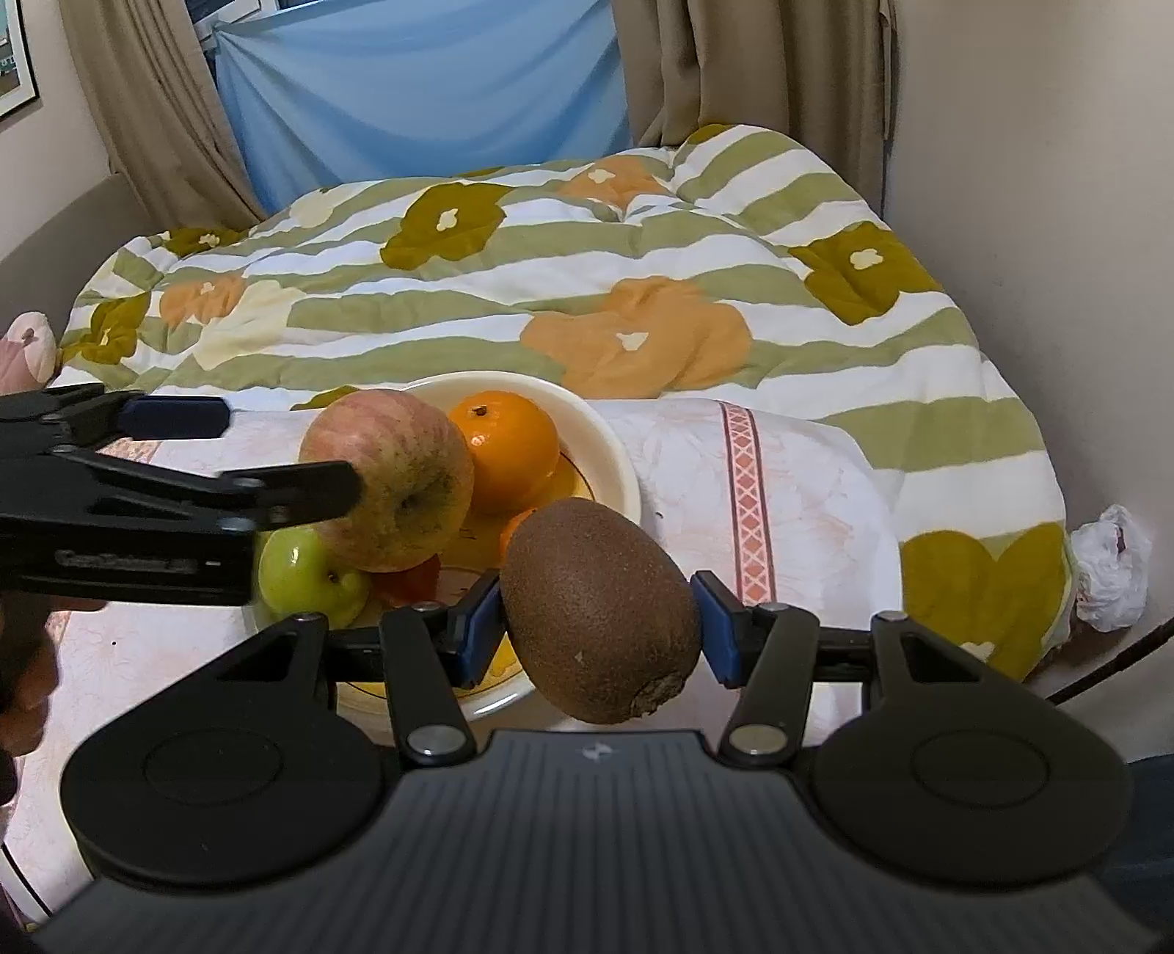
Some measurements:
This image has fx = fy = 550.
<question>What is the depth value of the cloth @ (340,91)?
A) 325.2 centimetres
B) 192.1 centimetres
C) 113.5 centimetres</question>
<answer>C</answer>
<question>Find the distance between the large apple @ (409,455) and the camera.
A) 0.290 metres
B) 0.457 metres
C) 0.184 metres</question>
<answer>C</answer>
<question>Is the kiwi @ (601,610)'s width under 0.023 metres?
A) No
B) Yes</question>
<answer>A</answer>
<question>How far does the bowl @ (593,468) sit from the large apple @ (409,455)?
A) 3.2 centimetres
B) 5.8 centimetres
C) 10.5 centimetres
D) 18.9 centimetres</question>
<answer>C</answer>
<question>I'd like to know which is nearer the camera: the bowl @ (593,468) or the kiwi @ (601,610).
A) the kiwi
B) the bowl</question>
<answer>A</answer>
